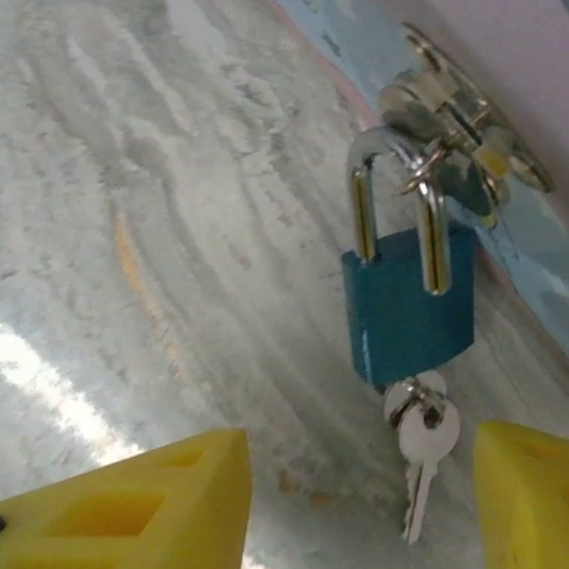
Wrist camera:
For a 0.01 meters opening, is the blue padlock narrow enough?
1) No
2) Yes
1
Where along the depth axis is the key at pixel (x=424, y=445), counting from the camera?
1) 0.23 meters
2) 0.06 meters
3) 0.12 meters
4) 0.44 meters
3
